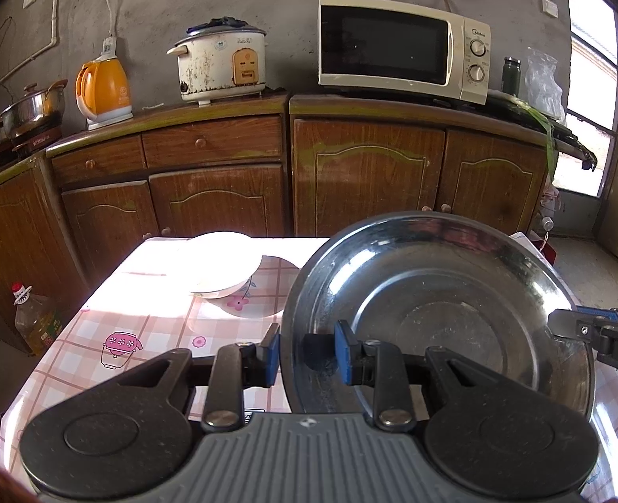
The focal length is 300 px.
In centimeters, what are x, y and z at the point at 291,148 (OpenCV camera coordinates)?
(-4.2, -24.5, 67.5)

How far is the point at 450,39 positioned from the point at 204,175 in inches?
28.48

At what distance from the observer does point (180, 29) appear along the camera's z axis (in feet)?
2.712

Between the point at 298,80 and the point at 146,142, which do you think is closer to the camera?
the point at 146,142

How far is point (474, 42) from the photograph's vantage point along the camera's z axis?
1.747ft

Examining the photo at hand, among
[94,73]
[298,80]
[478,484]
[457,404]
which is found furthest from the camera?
[298,80]

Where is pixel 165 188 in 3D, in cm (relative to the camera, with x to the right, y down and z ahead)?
(-38.1, -17.0, 70.7)

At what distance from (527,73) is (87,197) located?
160.5 centimetres

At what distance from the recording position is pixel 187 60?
0.654m

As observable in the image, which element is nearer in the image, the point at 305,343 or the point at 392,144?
the point at 305,343

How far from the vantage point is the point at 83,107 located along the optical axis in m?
0.604

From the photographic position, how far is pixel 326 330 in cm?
16.5

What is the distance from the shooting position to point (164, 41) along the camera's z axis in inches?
33.30

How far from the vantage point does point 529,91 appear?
0.773 m

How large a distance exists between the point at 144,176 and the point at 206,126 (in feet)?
0.746

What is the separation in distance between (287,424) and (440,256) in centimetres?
17.6

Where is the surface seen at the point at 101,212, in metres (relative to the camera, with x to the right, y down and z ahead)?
(-0.627, -0.125, 0.726)

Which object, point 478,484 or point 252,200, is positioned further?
point 252,200

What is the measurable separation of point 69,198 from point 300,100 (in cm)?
76.3

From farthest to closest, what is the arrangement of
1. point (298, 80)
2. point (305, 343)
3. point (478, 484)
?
point (298, 80) → point (305, 343) → point (478, 484)

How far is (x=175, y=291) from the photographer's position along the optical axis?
1.475ft

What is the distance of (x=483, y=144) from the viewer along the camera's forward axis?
0.629 metres

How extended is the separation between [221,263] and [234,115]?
0.360 meters
